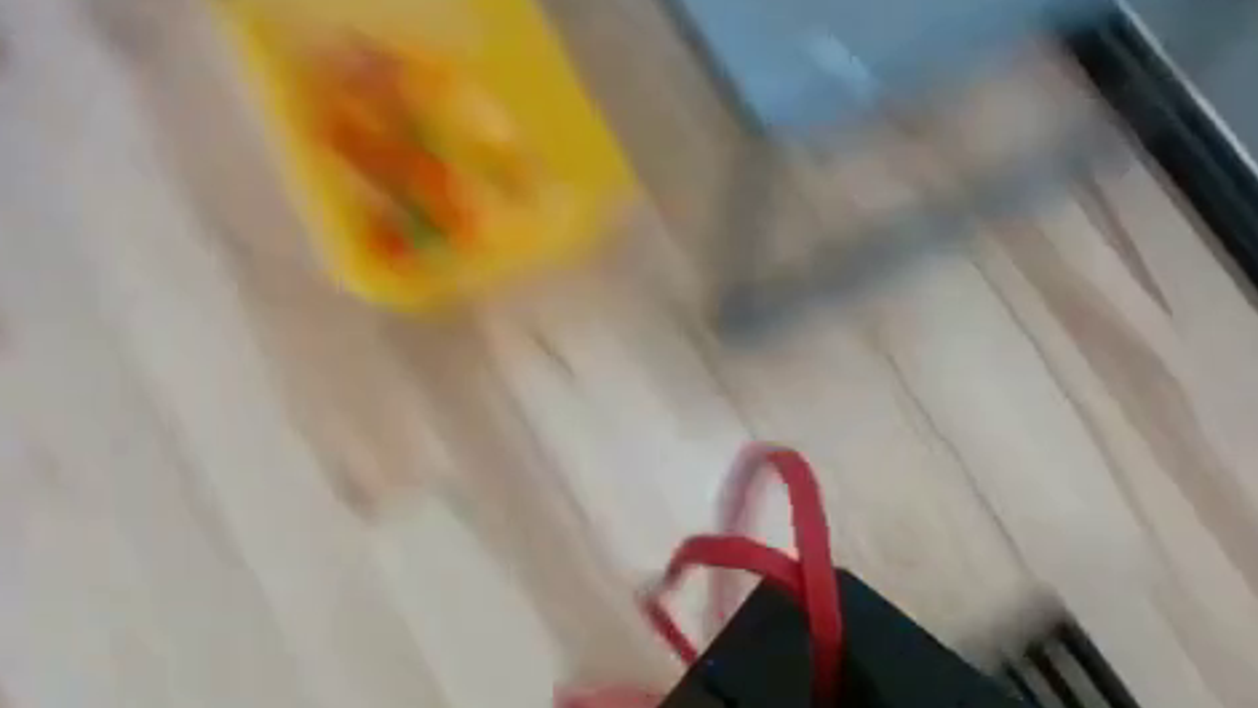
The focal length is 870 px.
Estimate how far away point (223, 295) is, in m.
0.366
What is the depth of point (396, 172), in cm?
37.1
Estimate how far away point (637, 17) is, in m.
0.422
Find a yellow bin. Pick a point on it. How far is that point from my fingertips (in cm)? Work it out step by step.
Where the fingertips would meet: at (811, 605), depth ~ 10.9 cm
Yellow bin: at (447, 148), depth ~ 38.4 cm
Forward = object depth - fingertip depth = 38.4 - 10.9 = 27.5 cm
Right of the fingertips ~ -13.5 cm
Down from the fingertips ~ -15.6 cm
Total distance = sqrt(forward**2 + right**2 + down**2) = sqrt(27.5**2 + (-13.5)**2 + (-15.6)**2) = 34.4 cm
